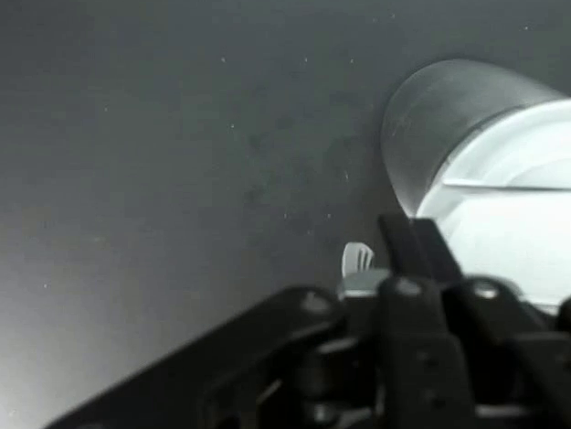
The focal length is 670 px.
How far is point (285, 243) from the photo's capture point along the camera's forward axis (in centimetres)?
46.5

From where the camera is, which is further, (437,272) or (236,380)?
(437,272)

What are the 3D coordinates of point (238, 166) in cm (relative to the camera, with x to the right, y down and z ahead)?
(-3.2, -3.3, 45.3)

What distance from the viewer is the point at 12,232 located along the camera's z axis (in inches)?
18.95

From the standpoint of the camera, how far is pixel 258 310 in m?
0.121

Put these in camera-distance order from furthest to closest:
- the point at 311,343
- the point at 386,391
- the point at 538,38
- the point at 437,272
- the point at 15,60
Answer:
1. the point at 15,60
2. the point at 538,38
3. the point at 437,272
4. the point at 311,343
5. the point at 386,391

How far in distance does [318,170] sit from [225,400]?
356 mm

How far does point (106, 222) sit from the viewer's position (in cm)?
47.3

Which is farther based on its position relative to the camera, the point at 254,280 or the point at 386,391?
the point at 254,280

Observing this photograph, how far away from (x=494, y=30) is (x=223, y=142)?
7.41 inches

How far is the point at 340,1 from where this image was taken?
41.8 centimetres

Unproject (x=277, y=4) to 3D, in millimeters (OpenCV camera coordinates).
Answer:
(-5, -134, 422)

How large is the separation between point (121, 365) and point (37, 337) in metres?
0.066

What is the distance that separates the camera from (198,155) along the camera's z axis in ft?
1.488

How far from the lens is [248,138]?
0.447 m

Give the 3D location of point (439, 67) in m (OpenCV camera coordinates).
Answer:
(0.093, -0.088, 0.399)

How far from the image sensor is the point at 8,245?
48.4 centimetres

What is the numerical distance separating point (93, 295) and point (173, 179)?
10.7 cm

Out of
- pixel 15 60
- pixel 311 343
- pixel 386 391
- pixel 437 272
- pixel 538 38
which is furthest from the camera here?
pixel 15 60

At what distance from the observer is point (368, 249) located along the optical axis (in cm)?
45.9

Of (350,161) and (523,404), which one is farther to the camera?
(350,161)

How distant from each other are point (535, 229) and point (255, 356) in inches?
4.56

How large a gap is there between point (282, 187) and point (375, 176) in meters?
0.062
